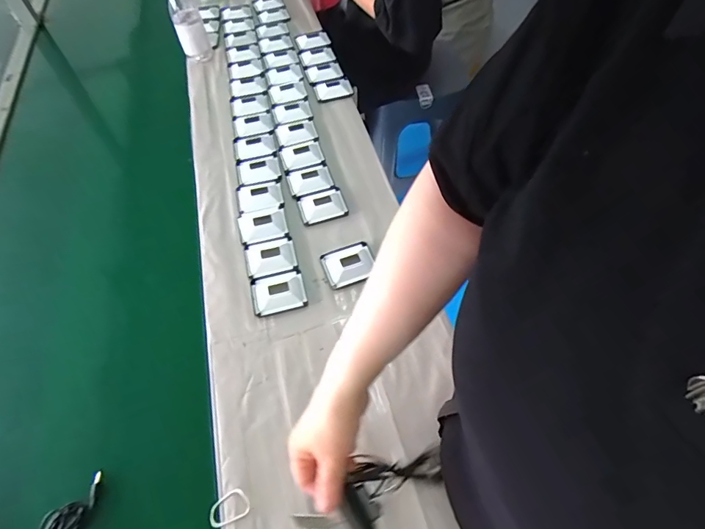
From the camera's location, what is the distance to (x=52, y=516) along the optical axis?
507 millimetres

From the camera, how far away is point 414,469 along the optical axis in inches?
19.68

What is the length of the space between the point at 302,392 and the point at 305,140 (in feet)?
1.651

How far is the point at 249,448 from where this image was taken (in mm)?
551

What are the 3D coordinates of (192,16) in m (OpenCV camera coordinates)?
(-0.378, -0.585, 1.039)

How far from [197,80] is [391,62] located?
0.567m

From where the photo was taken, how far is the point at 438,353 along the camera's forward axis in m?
0.602

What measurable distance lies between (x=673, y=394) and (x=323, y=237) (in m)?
0.604

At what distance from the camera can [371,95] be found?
4.239ft

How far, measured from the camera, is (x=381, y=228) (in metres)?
0.741

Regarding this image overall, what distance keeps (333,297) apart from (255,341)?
0.131 m

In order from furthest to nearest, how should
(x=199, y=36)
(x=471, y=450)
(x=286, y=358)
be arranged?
(x=199, y=36) → (x=286, y=358) → (x=471, y=450)

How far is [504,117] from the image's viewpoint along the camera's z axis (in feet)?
0.843

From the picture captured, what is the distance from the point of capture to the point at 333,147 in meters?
1.012

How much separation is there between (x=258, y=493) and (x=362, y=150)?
0.784 metres

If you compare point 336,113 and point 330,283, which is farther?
point 336,113

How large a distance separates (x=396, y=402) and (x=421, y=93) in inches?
43.82

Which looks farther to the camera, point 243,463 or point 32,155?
point 32,155

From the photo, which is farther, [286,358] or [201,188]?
[201,188]

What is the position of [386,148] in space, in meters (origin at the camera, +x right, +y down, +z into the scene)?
(0.114, -0.388, 1.467)

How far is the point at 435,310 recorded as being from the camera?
39.2cm

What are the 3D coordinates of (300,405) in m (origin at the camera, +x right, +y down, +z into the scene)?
(-0.068, 0.185, 0.577)

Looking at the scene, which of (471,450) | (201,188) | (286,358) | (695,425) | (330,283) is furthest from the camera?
(201,188)
